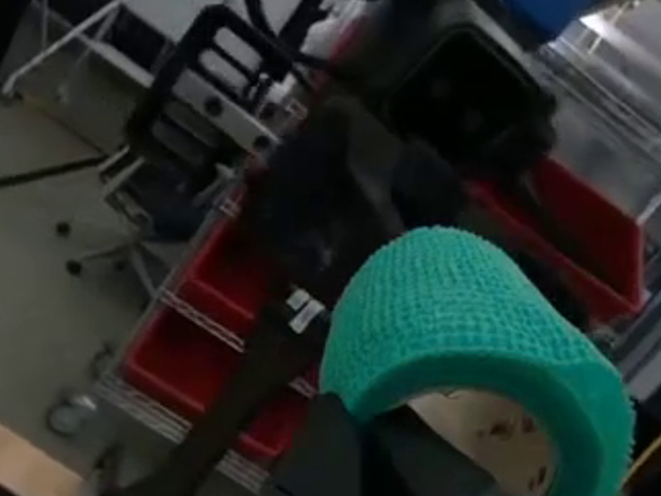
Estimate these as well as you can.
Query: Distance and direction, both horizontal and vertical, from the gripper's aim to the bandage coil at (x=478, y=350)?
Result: right: 0.017 m; up: 0.016 m
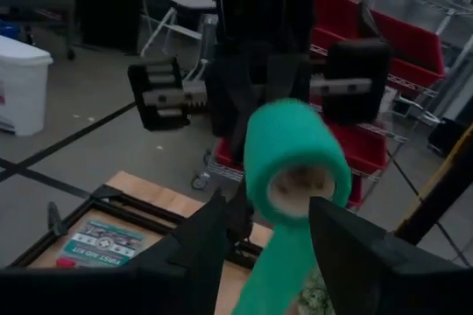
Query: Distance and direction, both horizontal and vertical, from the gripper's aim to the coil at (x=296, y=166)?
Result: right: 0.013 m; up: 0.012 m
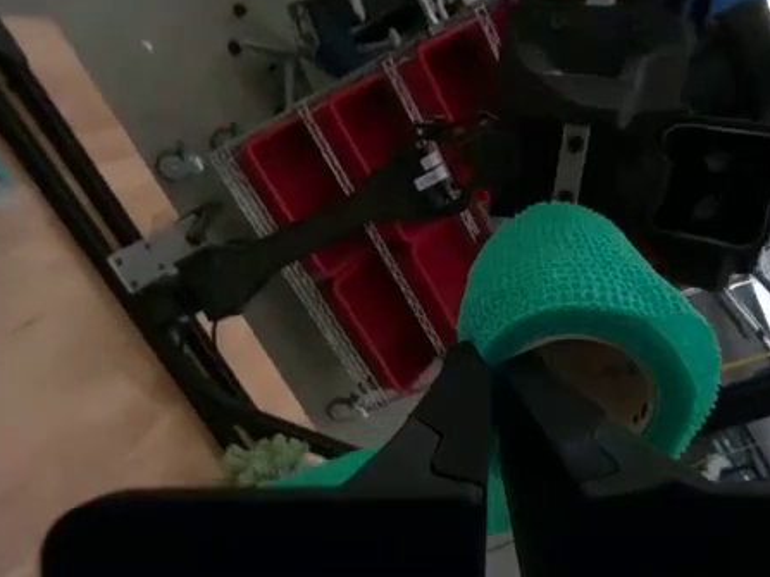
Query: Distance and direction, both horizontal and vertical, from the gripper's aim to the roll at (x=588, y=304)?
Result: right: 0.016 m; up: 0.017 m
